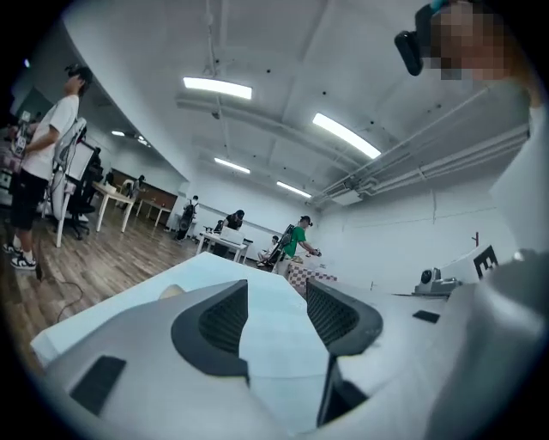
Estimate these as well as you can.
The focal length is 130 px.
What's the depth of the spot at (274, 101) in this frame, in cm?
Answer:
210.9 centimetres
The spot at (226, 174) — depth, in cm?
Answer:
500.7 centimetres
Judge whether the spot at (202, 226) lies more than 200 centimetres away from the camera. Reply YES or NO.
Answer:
YES
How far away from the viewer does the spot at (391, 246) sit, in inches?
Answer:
83.8 inches
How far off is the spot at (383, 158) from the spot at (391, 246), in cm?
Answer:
190.5 centimetres
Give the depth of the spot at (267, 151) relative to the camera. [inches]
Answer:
143.3 inches
